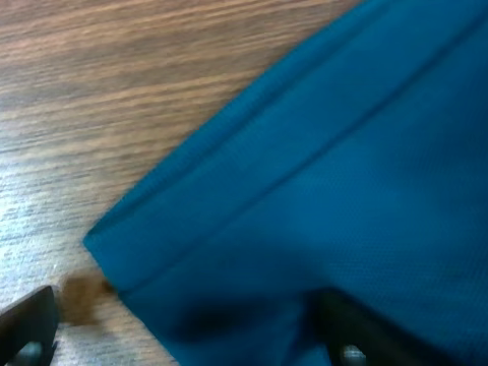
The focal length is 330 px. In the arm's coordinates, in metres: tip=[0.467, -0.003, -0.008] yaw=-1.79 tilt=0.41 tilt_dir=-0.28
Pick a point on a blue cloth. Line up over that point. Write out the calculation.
Blue cloth: at (343, 186)
Going straight down, the gripper lands at: (195, 303)
Error right in the image ~ 0.041 m
Error up in the image ~ 0.034 m
Image right, in the arm's axes = (cos(yaw), sin(yaw)) = (cos(-1.79), sin(-1.79)) = (-0.217, -0.976)
Image up, in the arm's axes = (-sin(yaw), cos(yaw)) = (0.976, -0.217)
Move = error right * image right + error up * image up = 0.041 * (-0.217, -0.976) + 0.034 * (0.976, -0.217) = (0.024, -0.047) m
Target = tip + move = (0.467, -0.003) + (0.024, -0.047) = (0.491, -0.050) m
Length of the move = sqrt(0.024**2 + (-0.047)**2) = 0.053 m
Lined up before moving (within 0.02 m)? 0.053 >= 0.02, so no
